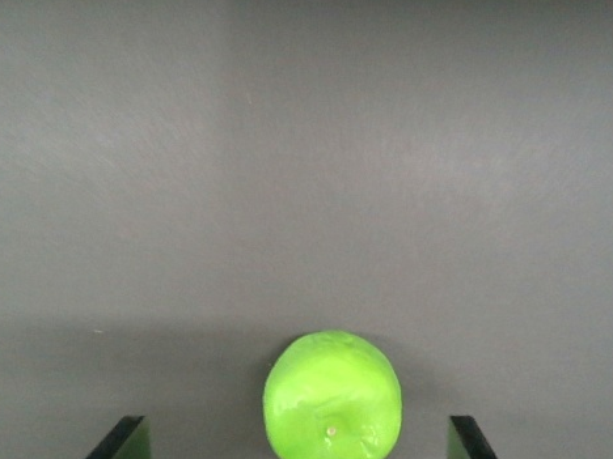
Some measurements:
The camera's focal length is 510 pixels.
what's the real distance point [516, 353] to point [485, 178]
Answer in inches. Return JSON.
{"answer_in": 4.4}
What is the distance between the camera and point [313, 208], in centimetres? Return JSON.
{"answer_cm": 31.4}
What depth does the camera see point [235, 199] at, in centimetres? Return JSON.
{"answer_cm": 31.6}
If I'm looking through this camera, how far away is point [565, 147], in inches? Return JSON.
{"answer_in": 12.1}
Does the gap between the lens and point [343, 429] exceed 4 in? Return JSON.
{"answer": true}
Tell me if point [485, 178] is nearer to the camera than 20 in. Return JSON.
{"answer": true}
